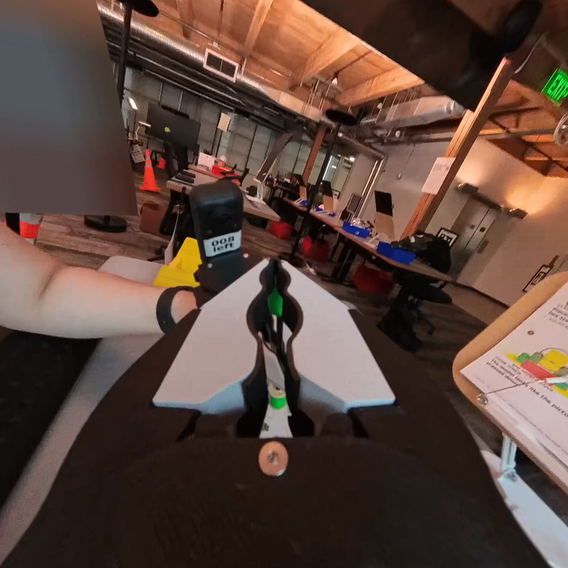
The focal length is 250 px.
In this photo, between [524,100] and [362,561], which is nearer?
[362,561]

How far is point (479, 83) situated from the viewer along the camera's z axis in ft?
9.047

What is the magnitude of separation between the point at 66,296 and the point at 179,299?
147 mm

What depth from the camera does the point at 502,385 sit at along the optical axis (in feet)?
1.135

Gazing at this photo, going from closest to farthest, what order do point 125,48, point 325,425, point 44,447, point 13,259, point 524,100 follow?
point 325,425 < point 44,447 < point 13,259 < point 125,48 < point 524,100

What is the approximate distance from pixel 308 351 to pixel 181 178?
6.734ft

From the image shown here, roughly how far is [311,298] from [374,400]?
1.76 inches

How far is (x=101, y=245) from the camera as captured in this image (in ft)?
7.259

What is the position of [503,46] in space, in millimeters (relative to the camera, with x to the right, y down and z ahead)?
(2136, -2309, 2523)

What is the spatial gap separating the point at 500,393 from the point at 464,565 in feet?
1.343

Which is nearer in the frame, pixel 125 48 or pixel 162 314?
pixel 162 314

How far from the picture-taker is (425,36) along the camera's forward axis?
243.1 centimetres

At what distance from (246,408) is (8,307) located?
39.2 cm

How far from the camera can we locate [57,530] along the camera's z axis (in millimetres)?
44

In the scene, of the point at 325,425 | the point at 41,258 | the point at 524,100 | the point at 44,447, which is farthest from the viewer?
the point at 524,100

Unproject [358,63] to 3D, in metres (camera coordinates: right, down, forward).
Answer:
(1.395, -4.155, 4.829)

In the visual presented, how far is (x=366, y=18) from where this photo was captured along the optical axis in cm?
224.7

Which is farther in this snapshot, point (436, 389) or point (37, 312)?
point (37, 312)

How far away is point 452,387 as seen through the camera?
82.89 inches

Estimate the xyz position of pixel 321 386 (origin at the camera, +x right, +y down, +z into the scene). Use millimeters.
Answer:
(10, 27, 68)

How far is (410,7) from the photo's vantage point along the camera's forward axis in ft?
7.536

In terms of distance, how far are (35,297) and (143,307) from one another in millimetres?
127

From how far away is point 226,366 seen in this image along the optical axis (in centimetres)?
7.3
